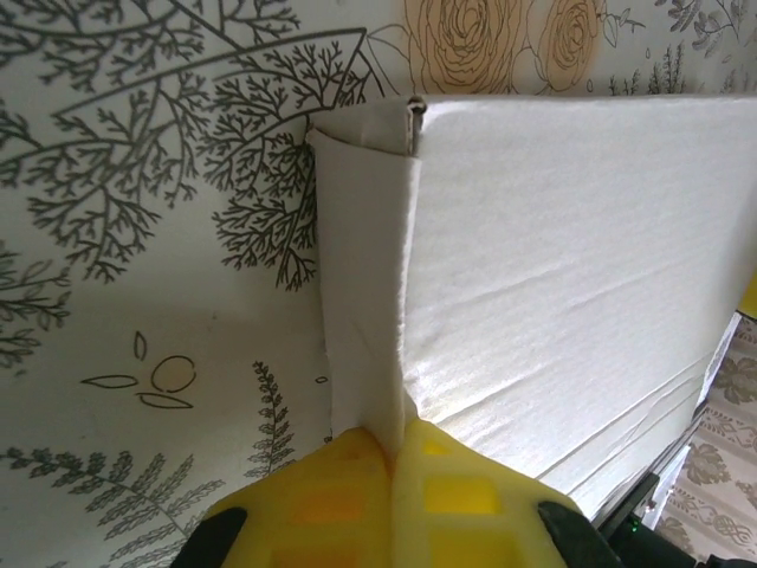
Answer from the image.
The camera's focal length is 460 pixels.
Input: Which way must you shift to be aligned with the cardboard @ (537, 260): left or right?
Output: Easy: right.
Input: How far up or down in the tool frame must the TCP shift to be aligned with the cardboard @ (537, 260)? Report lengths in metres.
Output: It's 0.036 m up.
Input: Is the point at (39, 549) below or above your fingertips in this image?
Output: In the image, the point at (39, 549) is below the fingertips.
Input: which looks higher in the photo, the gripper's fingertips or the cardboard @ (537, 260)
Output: In the photo, the cardboard @ (537, 260) appears higher than the gripper's fingertips.
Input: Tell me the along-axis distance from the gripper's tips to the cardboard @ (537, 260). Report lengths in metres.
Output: Estimated 0.017 m.
